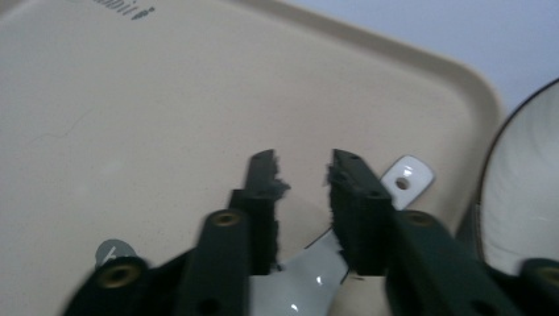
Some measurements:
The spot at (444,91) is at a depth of 16 centimeters.
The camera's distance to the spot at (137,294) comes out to 5 centimeters.
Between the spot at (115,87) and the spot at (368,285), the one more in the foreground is the spot at (368,285).
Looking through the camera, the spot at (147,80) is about 19 centimeters away.
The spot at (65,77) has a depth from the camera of 20 centimeters.
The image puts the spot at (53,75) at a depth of 21 centimeters.
